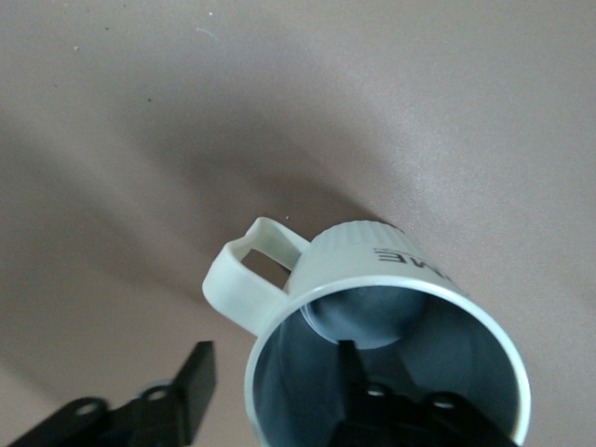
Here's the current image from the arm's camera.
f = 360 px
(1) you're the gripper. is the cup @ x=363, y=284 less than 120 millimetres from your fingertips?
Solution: yep
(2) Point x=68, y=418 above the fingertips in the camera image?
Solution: nope
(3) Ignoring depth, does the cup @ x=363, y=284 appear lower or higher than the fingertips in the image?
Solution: higher
